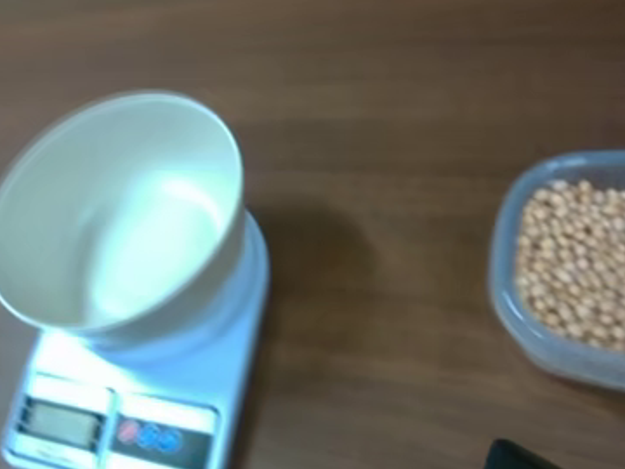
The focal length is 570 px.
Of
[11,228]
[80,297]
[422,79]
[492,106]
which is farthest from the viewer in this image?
[422,79]

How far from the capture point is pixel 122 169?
0.386 meters

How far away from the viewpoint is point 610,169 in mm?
312

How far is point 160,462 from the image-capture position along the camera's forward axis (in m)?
0.314

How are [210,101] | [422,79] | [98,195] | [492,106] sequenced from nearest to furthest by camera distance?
[98,195]
[492,106]
[422,79]
[210,101]

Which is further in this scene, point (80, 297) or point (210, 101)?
point (210, 101)

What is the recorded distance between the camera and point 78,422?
0.333 metres

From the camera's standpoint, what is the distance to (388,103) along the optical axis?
460mm

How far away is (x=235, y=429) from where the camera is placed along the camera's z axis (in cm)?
33.6

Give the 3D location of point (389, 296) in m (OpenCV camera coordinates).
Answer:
(0.047, 0.039, 0.370)

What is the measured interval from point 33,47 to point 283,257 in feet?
1.432

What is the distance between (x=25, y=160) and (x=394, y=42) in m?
0.316

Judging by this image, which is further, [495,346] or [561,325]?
[495,346]

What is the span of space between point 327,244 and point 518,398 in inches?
5.90

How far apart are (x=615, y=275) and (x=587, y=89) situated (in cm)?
18.9

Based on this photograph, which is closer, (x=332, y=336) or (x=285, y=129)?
(x=332, y=336)

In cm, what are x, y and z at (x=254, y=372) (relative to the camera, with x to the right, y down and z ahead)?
(-3.8, 8.8, 35.5)

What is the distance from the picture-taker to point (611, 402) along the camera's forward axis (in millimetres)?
317

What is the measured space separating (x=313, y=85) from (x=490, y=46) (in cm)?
13.8

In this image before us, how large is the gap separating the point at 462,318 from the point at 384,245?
6.9 cm

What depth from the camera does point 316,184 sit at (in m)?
0.429

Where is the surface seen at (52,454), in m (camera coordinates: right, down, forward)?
(-0.163, 0.139, 0.327)

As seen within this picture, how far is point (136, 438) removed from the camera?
32.3 cm
